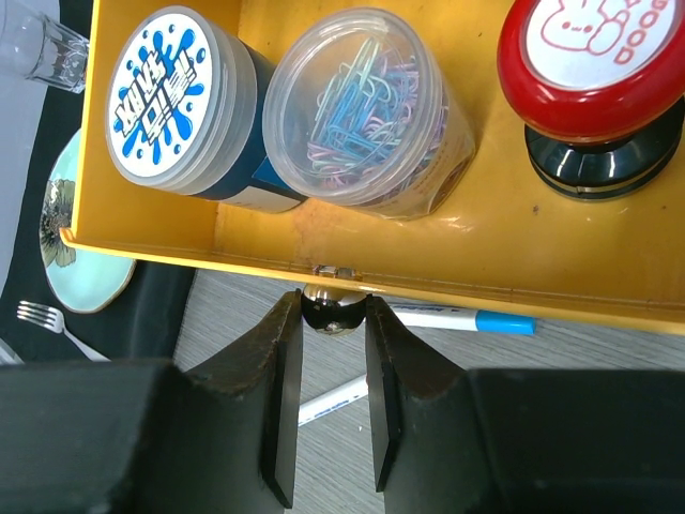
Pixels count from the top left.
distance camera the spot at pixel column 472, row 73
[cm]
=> 15.9 cm.
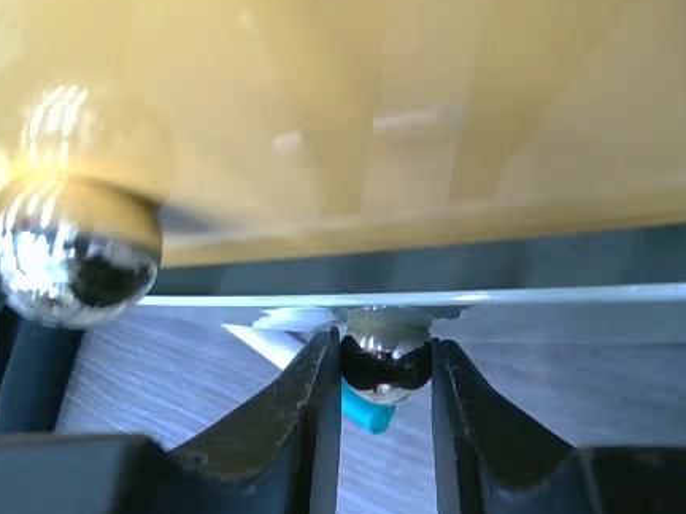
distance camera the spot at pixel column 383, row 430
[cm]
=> 21.0 cm.
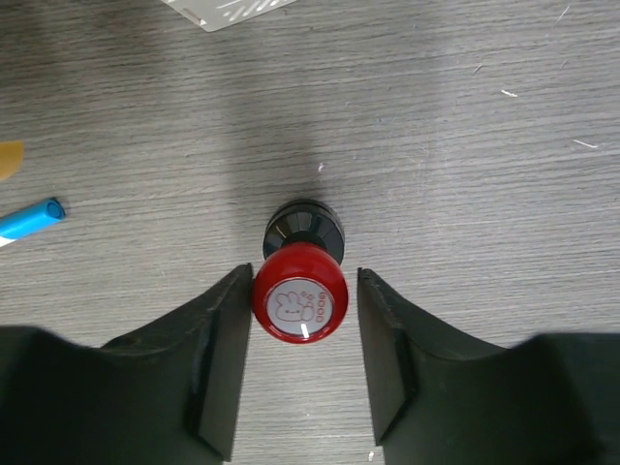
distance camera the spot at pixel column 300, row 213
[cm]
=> 17.6 cm.
